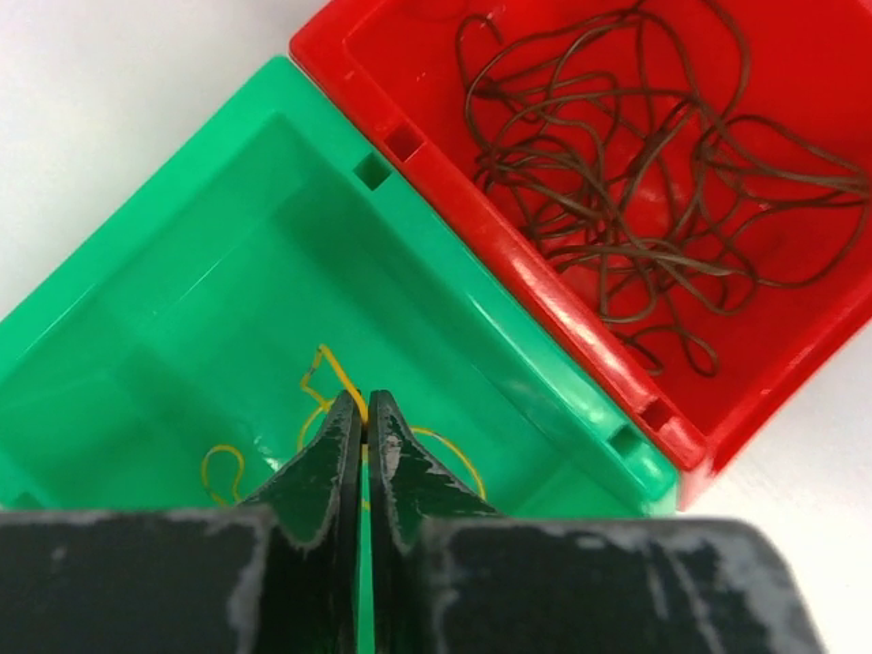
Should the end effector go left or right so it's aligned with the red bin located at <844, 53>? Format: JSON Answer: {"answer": "right"}
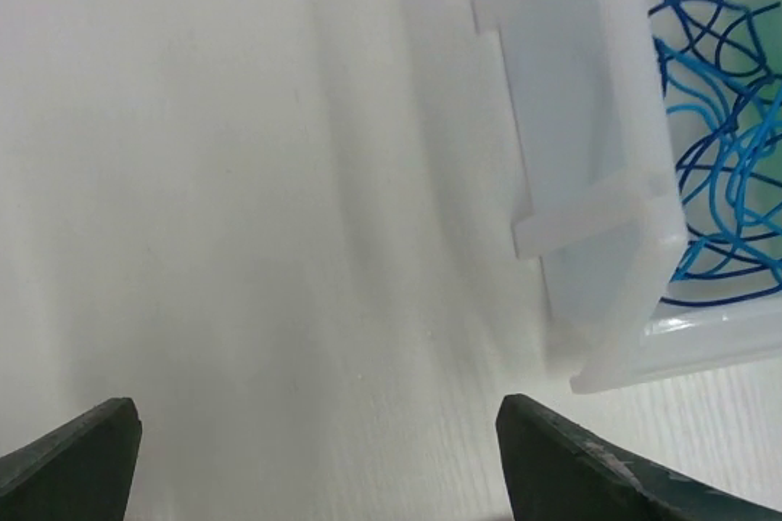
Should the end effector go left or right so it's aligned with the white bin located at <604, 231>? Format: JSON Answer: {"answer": "right"}
